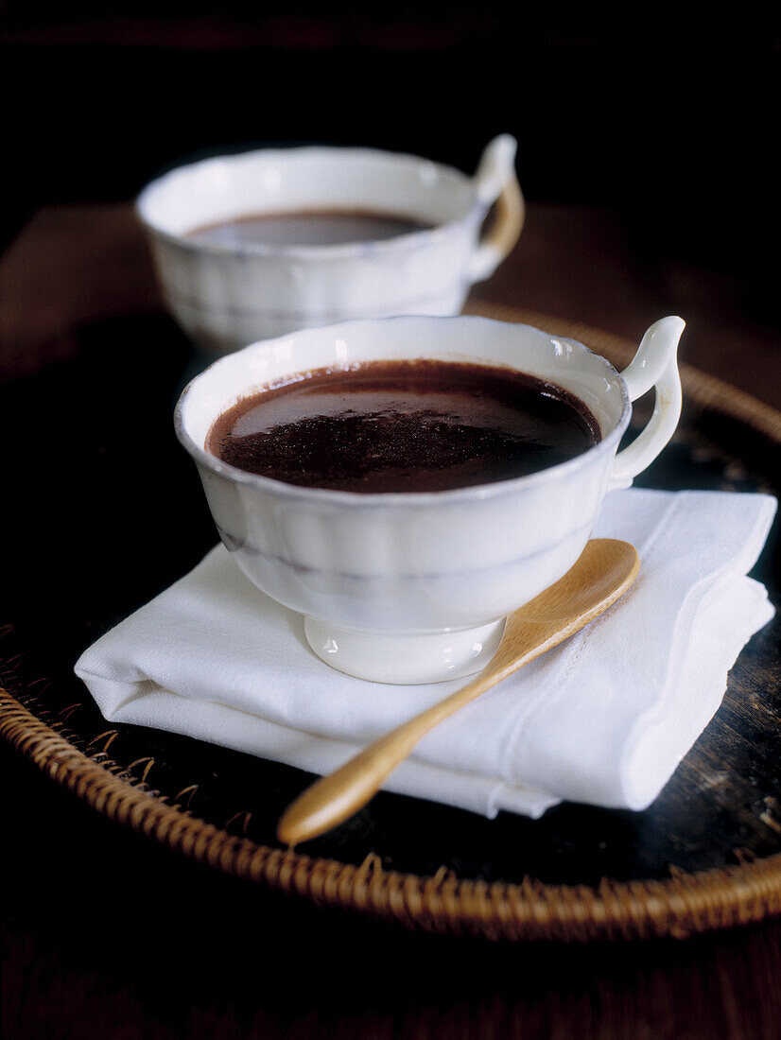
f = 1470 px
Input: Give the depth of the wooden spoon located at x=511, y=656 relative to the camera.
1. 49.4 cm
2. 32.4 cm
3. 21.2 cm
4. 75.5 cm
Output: 2
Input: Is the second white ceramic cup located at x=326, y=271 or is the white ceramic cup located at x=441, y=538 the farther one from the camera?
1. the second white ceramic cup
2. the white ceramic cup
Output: 1
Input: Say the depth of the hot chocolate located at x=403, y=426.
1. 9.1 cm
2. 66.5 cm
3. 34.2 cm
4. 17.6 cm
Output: 3
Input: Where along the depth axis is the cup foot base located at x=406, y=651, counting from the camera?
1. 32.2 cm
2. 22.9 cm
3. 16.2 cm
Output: 1
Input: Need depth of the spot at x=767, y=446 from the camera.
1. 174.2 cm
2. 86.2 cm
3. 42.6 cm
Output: 3
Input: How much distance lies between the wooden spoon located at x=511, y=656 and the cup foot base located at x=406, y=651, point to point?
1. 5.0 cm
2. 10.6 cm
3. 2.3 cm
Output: 3
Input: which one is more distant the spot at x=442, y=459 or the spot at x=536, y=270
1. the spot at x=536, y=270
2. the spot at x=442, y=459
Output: 1
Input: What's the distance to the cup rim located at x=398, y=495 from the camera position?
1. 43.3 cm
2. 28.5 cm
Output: 2
